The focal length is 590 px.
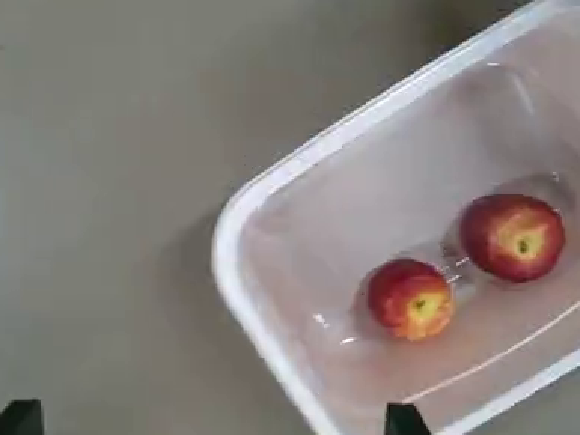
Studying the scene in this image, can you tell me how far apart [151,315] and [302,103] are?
23.3 cm

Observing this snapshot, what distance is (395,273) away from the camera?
19.91 inches

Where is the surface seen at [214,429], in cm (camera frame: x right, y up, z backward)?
(-7.2, -20.3, -55.2)

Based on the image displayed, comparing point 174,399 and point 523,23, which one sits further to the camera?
point 174,399

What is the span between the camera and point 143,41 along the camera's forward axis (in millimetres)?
482

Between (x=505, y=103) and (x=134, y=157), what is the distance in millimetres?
329

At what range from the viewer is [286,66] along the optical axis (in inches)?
19.70

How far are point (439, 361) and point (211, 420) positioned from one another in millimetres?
219

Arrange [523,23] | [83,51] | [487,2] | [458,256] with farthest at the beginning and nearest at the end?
[458,256] → [487,2] → [83,51] → [523,23]

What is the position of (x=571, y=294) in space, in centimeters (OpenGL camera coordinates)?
(22.5, -6.2, -48.3)

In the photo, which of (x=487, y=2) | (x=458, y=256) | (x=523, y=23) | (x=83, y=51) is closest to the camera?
(x=523, y=23)

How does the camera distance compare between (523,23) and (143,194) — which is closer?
(523,23)

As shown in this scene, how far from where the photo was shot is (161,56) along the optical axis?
1.593 feet

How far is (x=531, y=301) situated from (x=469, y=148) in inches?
5.61

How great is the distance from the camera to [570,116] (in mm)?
540

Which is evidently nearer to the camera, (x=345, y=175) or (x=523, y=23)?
(x=523, y=23)

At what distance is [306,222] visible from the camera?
525mm

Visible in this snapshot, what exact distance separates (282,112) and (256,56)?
0.05 m

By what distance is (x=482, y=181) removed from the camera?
0.54 m

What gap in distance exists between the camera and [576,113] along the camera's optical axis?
21.23 inches

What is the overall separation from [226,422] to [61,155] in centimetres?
29.0

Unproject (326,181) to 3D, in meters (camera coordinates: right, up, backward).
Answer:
(0.031, 0.032, -0.521)

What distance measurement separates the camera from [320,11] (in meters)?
0.50
